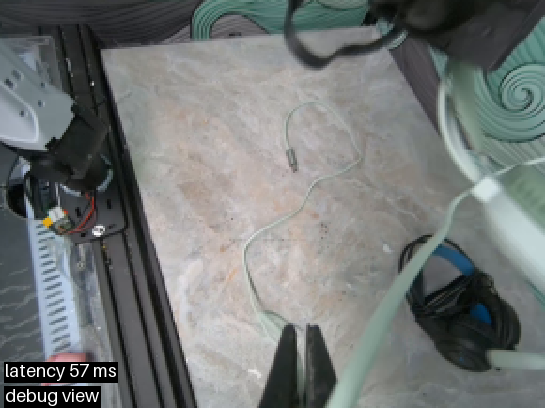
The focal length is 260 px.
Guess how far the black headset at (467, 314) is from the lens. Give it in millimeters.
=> Looks like 413 millimetres.
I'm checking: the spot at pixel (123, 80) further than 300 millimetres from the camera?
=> yes
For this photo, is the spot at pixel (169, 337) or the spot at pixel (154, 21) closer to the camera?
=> Looks like the spot at pixel (169, 337).
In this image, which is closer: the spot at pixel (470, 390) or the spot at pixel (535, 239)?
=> It's the spot at pixel (535, 239).
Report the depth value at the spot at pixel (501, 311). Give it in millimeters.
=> Approximately 417 millimetres.
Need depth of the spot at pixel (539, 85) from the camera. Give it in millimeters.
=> 448 millimetres.
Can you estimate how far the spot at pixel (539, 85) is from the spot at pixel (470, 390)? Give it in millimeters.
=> My estimate is 570 millimetres.
